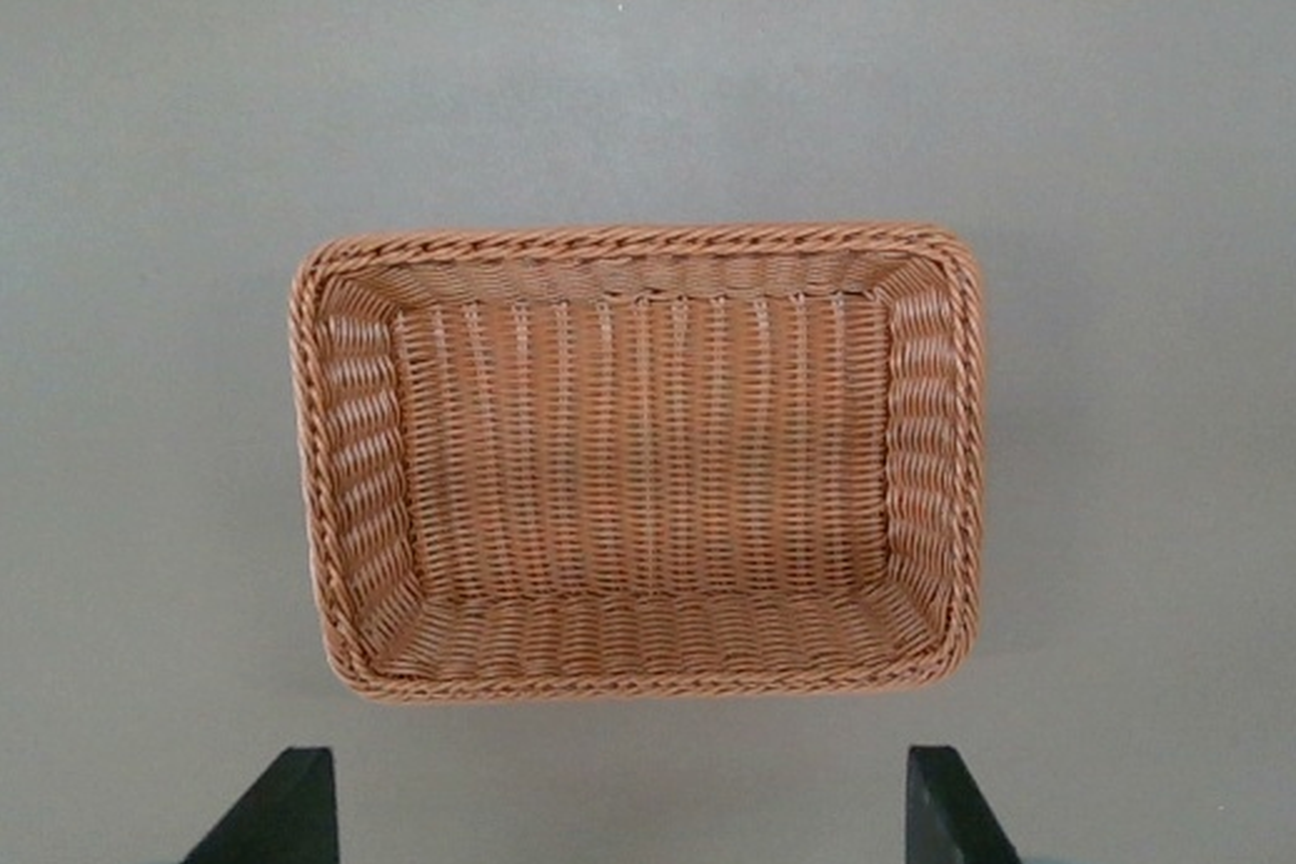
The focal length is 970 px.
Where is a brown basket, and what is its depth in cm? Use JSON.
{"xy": [618, 460], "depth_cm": 54.4}
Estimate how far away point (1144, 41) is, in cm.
51.6
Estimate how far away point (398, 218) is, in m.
0.523
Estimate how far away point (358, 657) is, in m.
0.501
